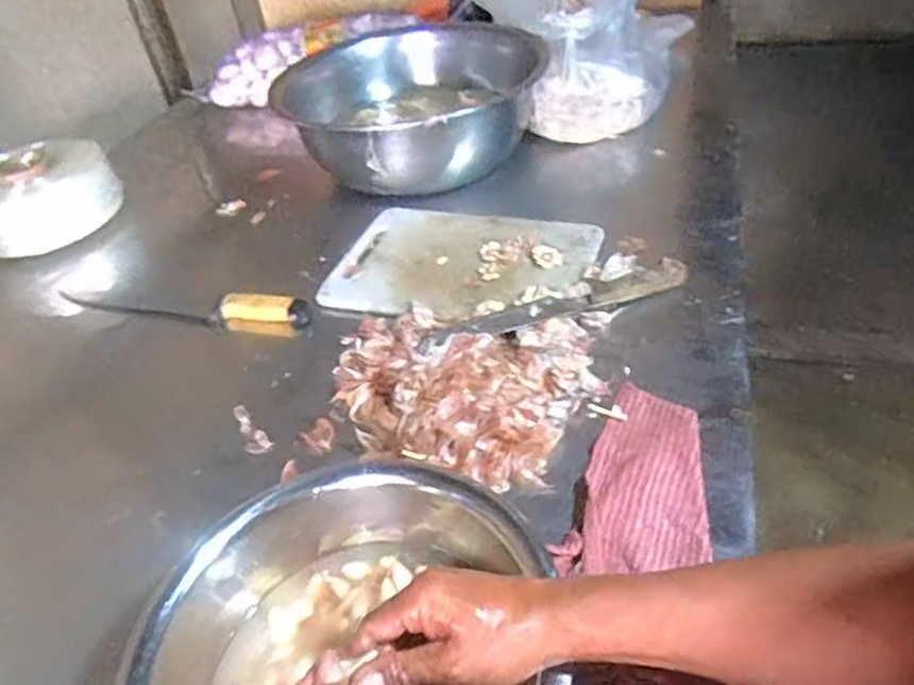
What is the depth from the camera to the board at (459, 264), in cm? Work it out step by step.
Opposite edges: (342, 257), (583, 278)
Physical size across the line of sight: about 32.9 cm
Size in pixels = sqrt((583 - 342)^2 + (278 - 257)^2) = 242 px
Focal length: about 700 px
Distance from the camera = focal length * physical size / size in pixels = 700 * 32.9 / 242 = 95.2 cm
